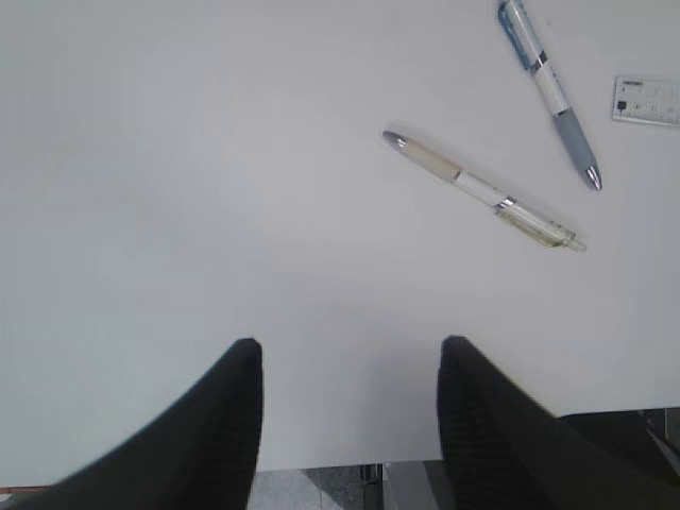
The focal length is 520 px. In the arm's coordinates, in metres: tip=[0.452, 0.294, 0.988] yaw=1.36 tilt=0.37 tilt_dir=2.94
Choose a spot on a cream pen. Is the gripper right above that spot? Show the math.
Cream pen: pixel (485, 190)
Spot straight below the gripper: (346, 286)
Error right in the image ≈ 0.088 m
Error up in the image ≈ 0.063 m
Image right, in the arm's axes = (cos(yaw), sin(yaw)) = (cos(1.36), sin(1.36)) = (0.209, 0.978)
Image up, in the arm's axes = (-sin(yaw), cos(yaw)) = (-0.978, 0.209)
Move = error right · image right + error up · image up = 0.088 · (0.209, 0.978) + 0.063 · (-0.978, 0.209) = (-0.043, 0.099) m
Goal = tip + move = (0.452, 0.294) + (-0.043, 0.099) = (0.409, 0.393) m
Length of the move = √((-0.043)² + 0.099²) = 0.108 m
Lined up (within 0.02 m)? 0.108 ≥ 0.02, so no
